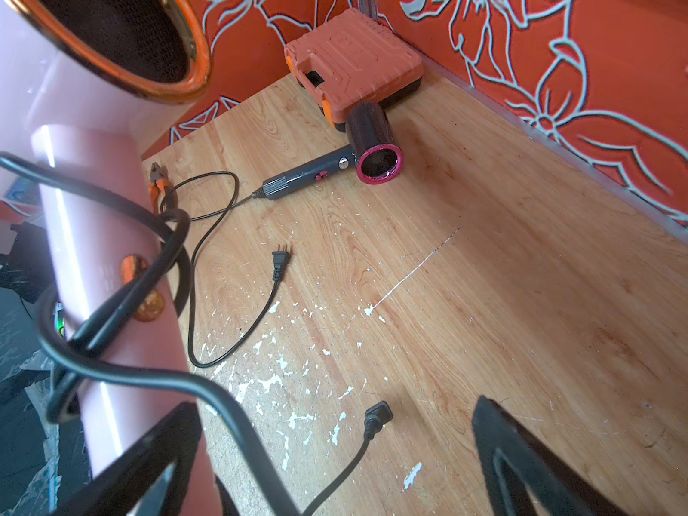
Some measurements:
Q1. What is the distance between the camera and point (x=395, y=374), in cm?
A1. 35.8 cm

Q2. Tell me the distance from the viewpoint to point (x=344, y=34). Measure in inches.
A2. 23.4 in

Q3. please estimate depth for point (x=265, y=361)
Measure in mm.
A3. 396 mm

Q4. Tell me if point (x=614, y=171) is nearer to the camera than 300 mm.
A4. no

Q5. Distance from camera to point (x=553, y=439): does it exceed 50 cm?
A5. no

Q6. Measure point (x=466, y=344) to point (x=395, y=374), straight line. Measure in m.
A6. 0.093 m

